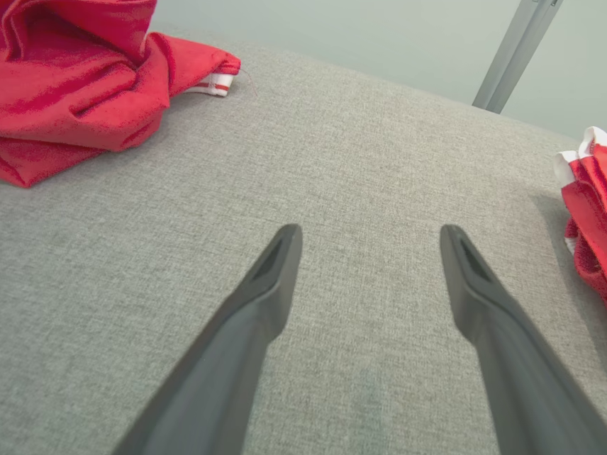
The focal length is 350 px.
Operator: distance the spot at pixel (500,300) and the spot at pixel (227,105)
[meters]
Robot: 0.235 m
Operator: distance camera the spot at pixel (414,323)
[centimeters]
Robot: 15.9 cm
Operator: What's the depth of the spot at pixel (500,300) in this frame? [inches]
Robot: 2.9 in
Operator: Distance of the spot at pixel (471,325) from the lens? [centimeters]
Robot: 8.1 cm
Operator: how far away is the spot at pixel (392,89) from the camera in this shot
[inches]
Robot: 13.6 in
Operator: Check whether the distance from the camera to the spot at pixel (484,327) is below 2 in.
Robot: no
